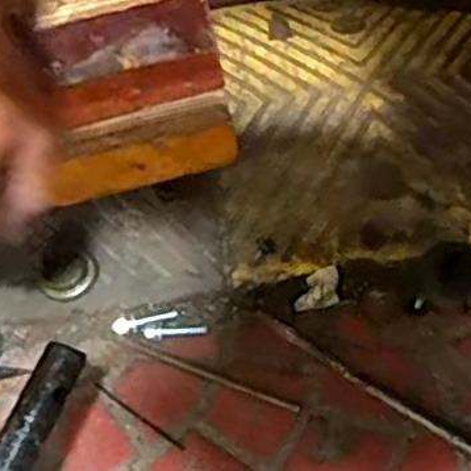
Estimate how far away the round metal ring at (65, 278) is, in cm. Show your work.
Opposite edges: (46, 297), (98, 262)
Real size ≈ 4.3 cm
Size in the image = sqrt((98 - 46)^2 + (297 - 262)^2) = 63 px
Focal length ≈ 750 px
Distance from the camera = focal length * real size / size in the image = 750 * 4.3 / 63 = 51.2 cm
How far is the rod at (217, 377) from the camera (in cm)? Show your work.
Opposite edges: (119, 337), (300, 412)
Real size ≈ 12.9 cm
Size in the image = sqrt((300 - 119)^2 + (412 - 337)^2) = 196 px
Distance from the camera = focal length * real size / size in the image = 750 * 12.9 / 196 = 49.4 cm
